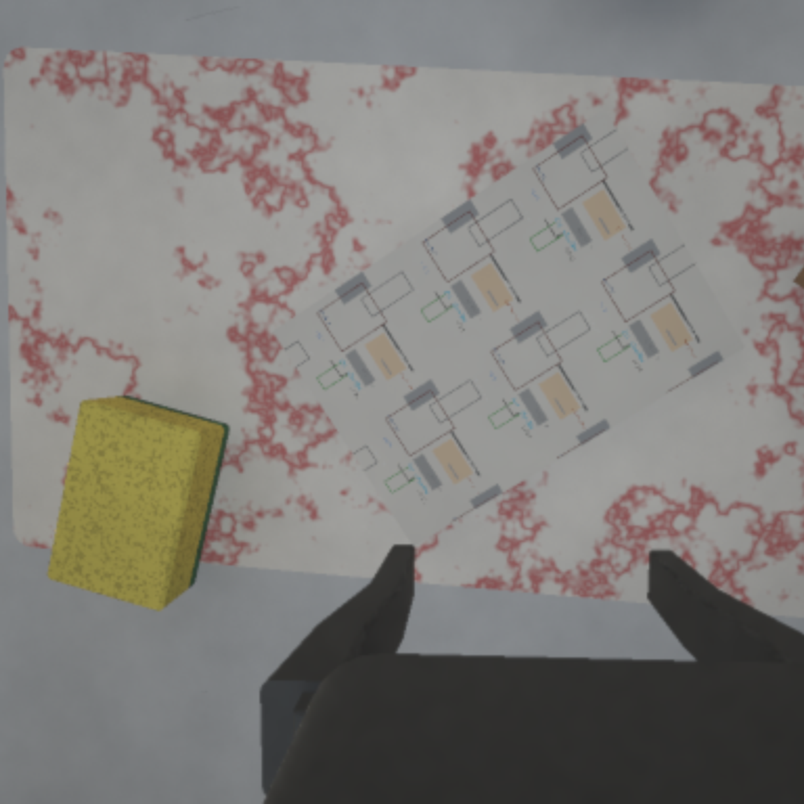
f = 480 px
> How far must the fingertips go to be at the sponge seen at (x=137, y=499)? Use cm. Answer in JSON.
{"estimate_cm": 22.9}
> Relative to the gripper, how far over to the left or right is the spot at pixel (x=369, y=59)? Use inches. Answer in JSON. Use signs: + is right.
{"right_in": -3.1}
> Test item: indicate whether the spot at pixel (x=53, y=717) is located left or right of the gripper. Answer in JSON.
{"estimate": "left"}
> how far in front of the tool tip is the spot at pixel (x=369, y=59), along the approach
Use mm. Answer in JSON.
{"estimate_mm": 123}
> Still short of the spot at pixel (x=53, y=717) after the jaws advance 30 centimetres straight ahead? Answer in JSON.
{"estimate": false}
